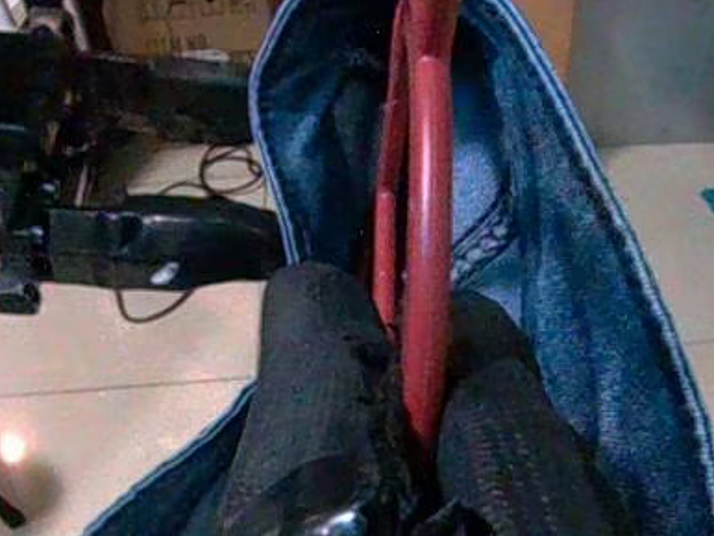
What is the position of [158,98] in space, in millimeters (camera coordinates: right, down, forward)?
(-59, -50, 217)

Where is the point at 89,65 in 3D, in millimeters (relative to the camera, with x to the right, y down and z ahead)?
(-75, -57, 203)

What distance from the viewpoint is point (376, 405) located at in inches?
2.57

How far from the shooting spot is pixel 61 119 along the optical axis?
18.7 cm

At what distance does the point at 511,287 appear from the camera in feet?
0.400

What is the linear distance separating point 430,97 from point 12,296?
148 millimetres

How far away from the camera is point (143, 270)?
0.594 feet

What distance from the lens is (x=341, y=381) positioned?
0.220ft

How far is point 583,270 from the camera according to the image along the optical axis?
98 mm

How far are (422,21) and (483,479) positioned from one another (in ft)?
0.140

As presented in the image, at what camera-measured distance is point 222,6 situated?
1.288 meters

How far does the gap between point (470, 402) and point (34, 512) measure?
102.6 centimetres

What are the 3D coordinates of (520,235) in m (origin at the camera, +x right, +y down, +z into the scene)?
(0.025, -0.005, 0.116)

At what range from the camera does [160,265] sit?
180 mm

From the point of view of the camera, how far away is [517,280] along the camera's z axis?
120mm
